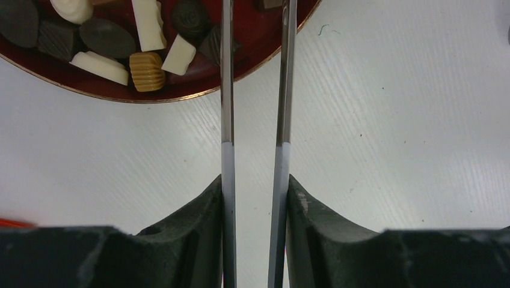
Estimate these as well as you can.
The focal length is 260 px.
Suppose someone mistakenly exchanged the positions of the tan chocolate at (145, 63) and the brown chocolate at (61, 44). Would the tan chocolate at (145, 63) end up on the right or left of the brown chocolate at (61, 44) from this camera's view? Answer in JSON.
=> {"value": "left"}
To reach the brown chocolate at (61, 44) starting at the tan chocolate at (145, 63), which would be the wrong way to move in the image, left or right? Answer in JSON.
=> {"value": "right"}
